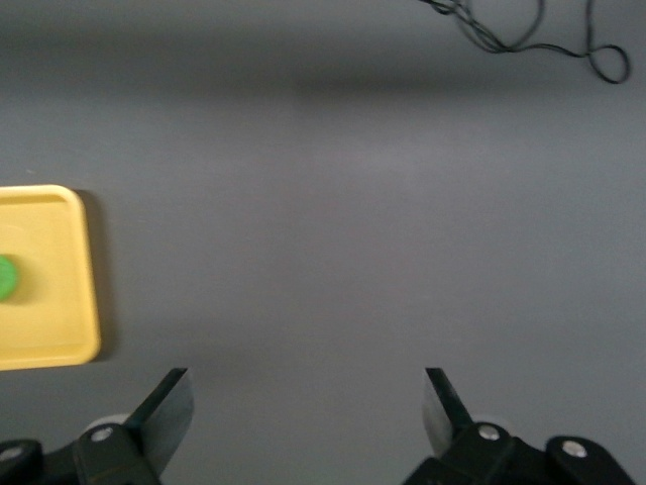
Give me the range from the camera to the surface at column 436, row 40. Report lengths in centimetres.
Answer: ~58.4 cm
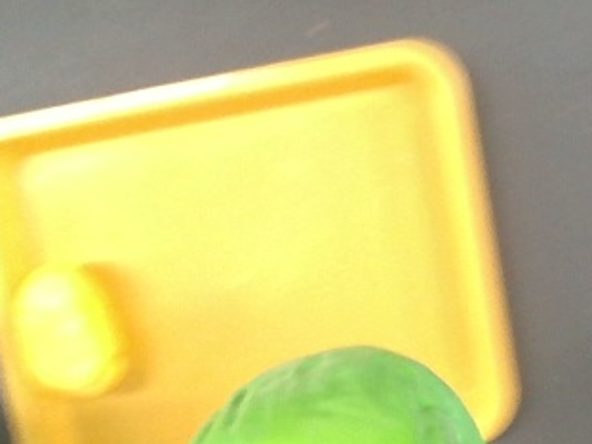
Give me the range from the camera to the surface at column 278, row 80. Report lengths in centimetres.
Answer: ~45.8 cm
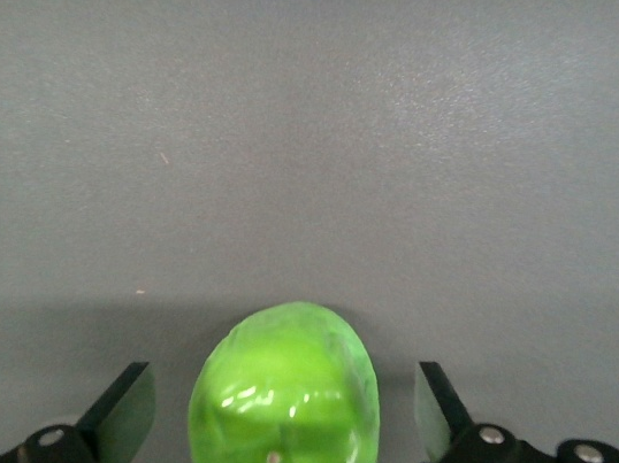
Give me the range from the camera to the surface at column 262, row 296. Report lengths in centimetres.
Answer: ~20.7 cm
